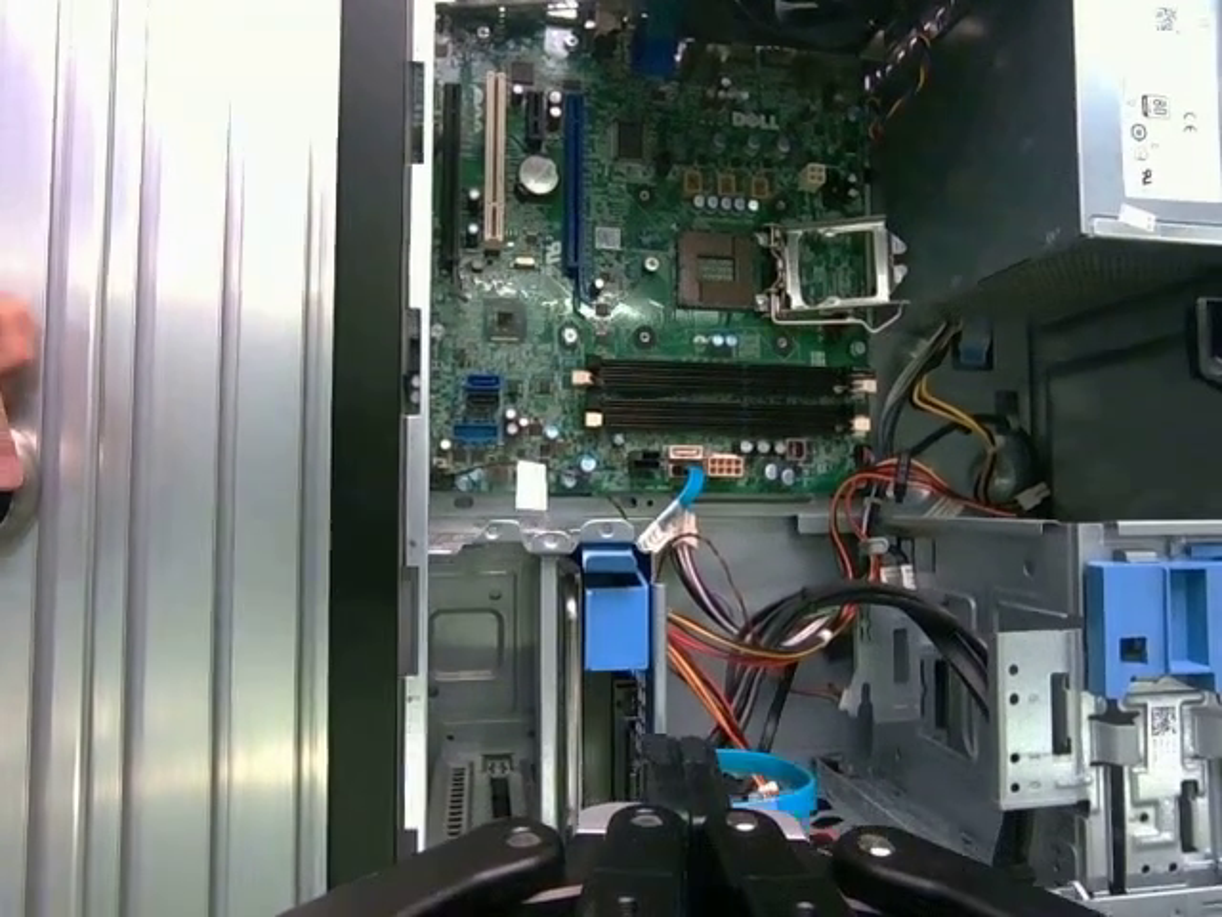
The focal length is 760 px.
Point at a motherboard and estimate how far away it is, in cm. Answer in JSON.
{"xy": [625, 180], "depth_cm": 39.6}
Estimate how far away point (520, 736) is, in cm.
38.8
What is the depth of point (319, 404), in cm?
38.1
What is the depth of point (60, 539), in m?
0.358
